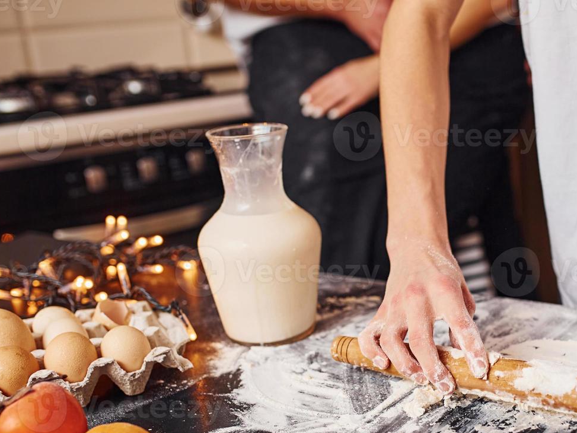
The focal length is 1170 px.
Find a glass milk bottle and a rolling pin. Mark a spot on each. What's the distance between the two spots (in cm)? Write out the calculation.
Glass milk bottle: at (260, 242), depth ~ 108.3 cm
Rolling pin: at (561, 404), depth ~ 93.2 cm
Gap across the image ~ 29.6 cm
Depth gap = 108.3 - 93.2 = 15.1 cm
Distance = sqrt(gap across the image**2 + depth gap**2) = sqrt(29.6**2 + 15.1**2) = 33.2 cm
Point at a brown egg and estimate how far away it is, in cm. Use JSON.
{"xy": [0, 333], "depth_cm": 102.8}
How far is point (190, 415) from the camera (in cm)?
98.6
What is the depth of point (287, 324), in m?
1.127
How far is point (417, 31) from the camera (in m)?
1.154
